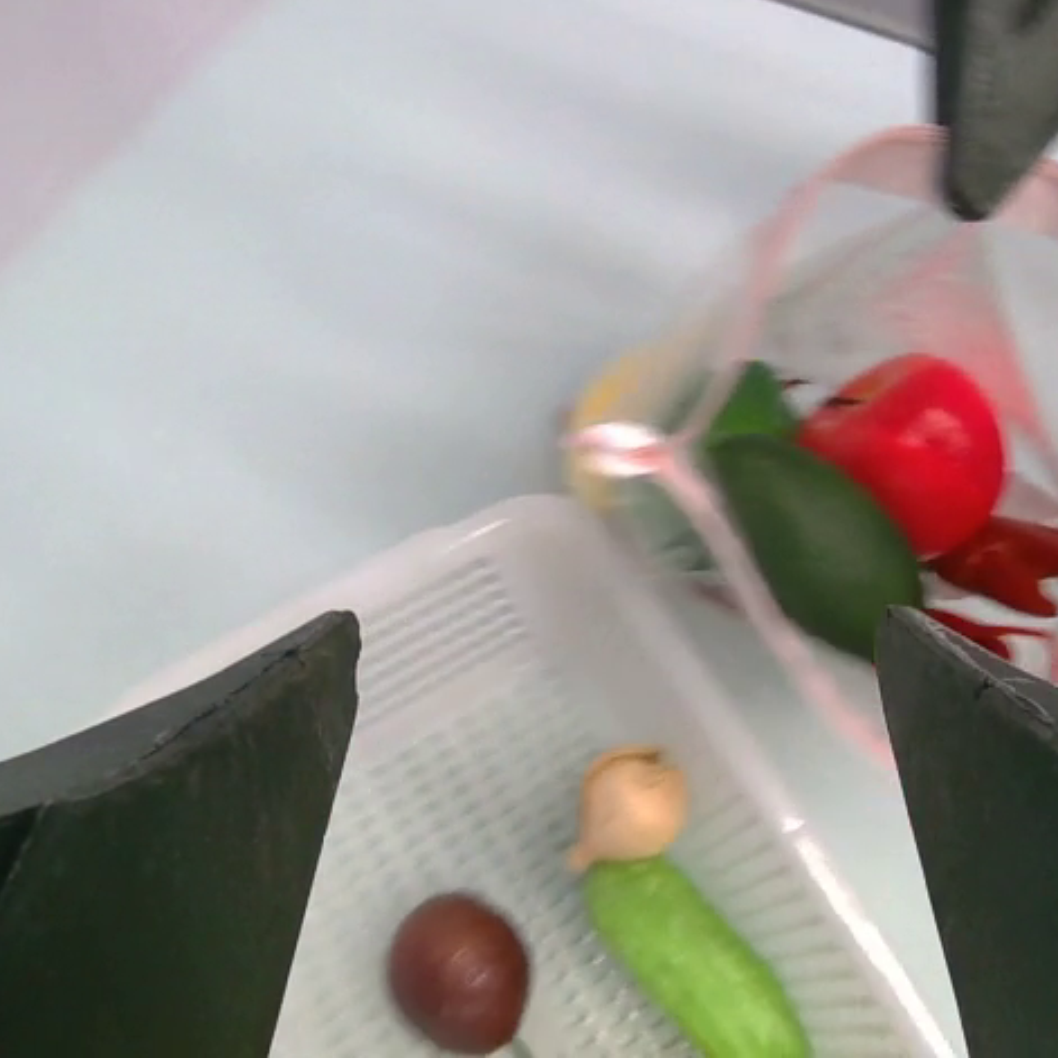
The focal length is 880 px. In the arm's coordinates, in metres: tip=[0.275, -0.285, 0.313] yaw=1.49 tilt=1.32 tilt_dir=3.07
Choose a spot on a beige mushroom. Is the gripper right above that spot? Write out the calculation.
Beige mushroom: pixel (632, 789)
Where the gripper would land: (638, 806)
Offset right in the picture ≈ -0.002 m
Offset up in the picture ≈ 0.006 m
Picture right, in the arm's axes = (cos(yaw), sin(yaw)) = (cos(1.49), sin(1.49)) = (0.081, 0.997)
Picture up, in the arm's axes = (-sin(yaw), cos(yaw)) = (-0.997, 0.081)
Move = offset right × picture right + offset up × picture up = -0.002 × (0.081, 0.997) + 0.006 × (-0.997, 0.081) = (-0.006, -0.002) m
New position = tip + move = (0.275, -0.285) + (-0.006, -0.002) = (0.269, -0.287) m
Length of the move = √((-0.006)² + (-0.002)²) = 0.006 m
Lined up (within 0.02 m)? 0.006 < 0.02, so yes
